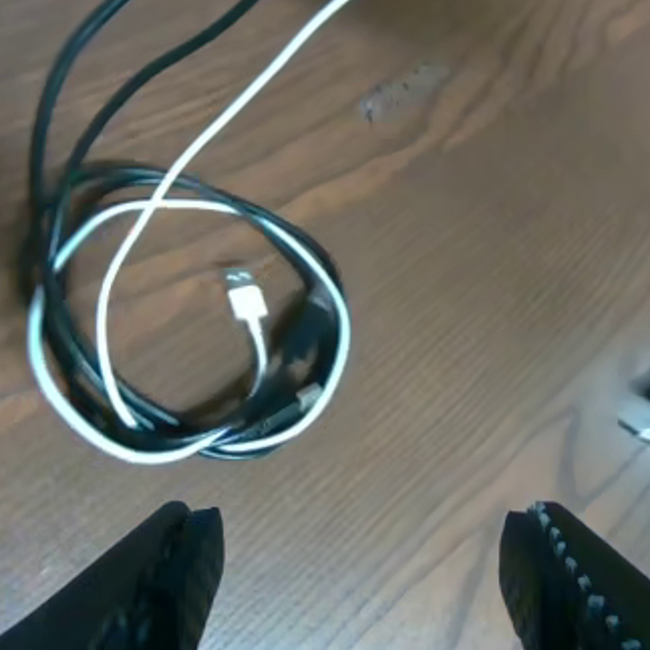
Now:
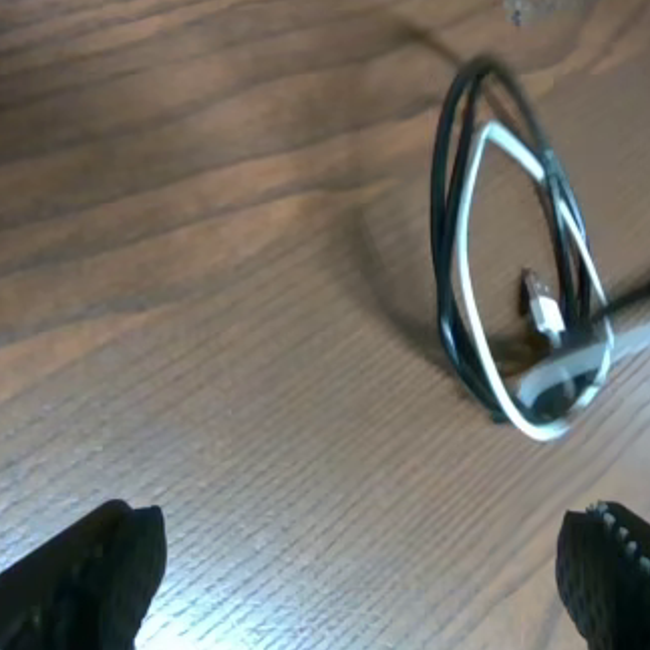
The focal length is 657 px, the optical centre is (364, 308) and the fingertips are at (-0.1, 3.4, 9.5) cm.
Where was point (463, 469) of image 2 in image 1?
[364, 476]
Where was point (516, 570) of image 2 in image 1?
[424, 558]
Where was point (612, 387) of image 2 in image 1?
[500, 399]
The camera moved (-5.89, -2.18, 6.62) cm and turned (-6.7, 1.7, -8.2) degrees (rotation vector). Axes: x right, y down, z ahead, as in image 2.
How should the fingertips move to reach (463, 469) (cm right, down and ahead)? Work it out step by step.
Same point in image 1: (364, 476)
Lens distortion: small
With the camera's turn undone = (364, 476) rotated by (6.7, -1.7, 8.2) degrees = (327, 393)
Shift in x = 327 - 463 = -136 px
Pixels from centre = 327 - 364 = -37 px
Depth = (focal length * move right - pixels from centre * move ahead) / shift = (657 * (-5.89) - (-37) * 6.62) / (-136) = (-3869.73 - (-244.94)) / (-136) = -3624.79 / (-136) = 26.7 cm
Right of the camera = (x - centre x) * depth / focal length = (463 - 364) * 26.7 / 657 = 4.0 cm
Down from the camera = (y - centre y) * depth / focal length = (469 - 308) * 26.7 / 657 = 6.5 cm
Offset = (right, down, depth) - fingertips = (4.0, 6.5, 26.7) - (-0.1, 3.4, 9.5) = (4.1, 3.1, 17.2) cm
Between the fingers? no
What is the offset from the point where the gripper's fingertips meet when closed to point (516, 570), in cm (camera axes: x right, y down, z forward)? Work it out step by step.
Same point in image 1: (424, 558)
Lens distortion: small
With the camera's turn undone = (424, 558) rotated by (6.7, -1.7, 8.2) degrees = (373, 478)
Shift in x = 373 - 516 = -143 px
Pixels from centre = 373 - 364 = 9 px
Depth = (focal length * move right - pixels from centre * move ahead) / shift = (657 * (-5.89) - 9 * 6.62) / (-143) = (-3869.73 - 59.58) / (-143) = -3929.31 / (-143) = 27.5 cm
Right of the camera = (x - centre x) * depth / focal length = (516 - 364) * 27.5 / 657 = 6.4 cm
Down from the camera = (y - centre y) * depth / focal length = (570 - 308) * 27.5 / 657 = 11.0 cm
Offset = (right, down, depth) - fingertips = (6.4, 11.0, 27.5) - (-0.1, 3.4, 9.5) = (6.5, 7.6, 18.0) cm
Between the fingers? no
